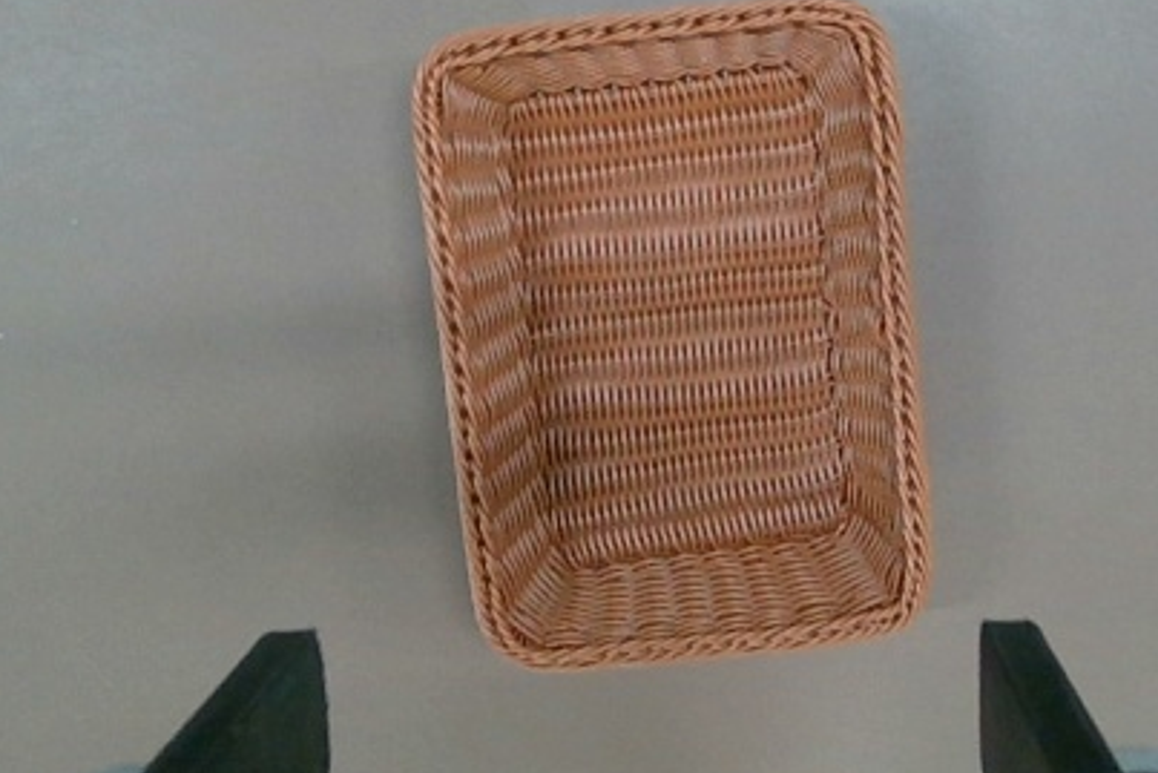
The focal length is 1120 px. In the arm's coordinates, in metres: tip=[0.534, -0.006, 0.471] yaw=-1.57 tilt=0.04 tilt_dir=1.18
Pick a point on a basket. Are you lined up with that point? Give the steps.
Basket: pixel (653, 30)
Where the gripper would land: (728, 261)
Gap right in the image: about -0.034 m
Gap up in the image: about 0.124 m
Image right, in the arm's axes = (cos(yaw), sin(yaw)) = (cos(-1.57), sin(-1.57)) = (0.001, -1.000)
Image up, in the arm's axes = (-sin(yaw), cos(yaw)) = (1.000, 0.001)
Move = gap right * image right + gap up * image up = -0.034 * (0.001, -1.000) + 0.124 * (1.000, 0.001) = (0.124, 0.034) m
Goal = tip + move = (0.534, -0.006) + (0.124, 0.034) = (0.658, 0.028) m
Length of the move = sqrt(0.124^2 + 0.034^2) = 0.129 m
Lined up (within 0.02 m)? 0.129 >= 0.02, so no
